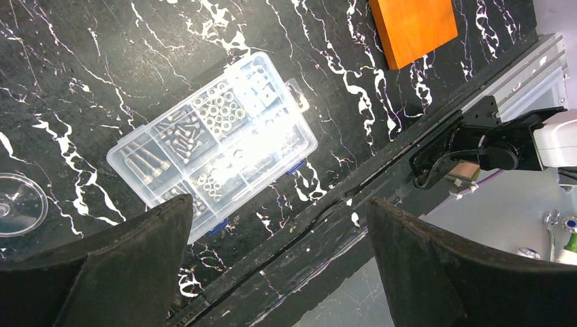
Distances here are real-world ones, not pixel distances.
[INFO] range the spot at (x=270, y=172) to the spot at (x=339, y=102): 14.8cm
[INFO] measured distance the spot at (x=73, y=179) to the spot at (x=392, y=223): 34.3cm
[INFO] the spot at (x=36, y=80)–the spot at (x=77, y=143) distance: 7.0cm
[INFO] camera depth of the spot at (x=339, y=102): 41.6cm
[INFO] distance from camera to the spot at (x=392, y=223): 11.5cm
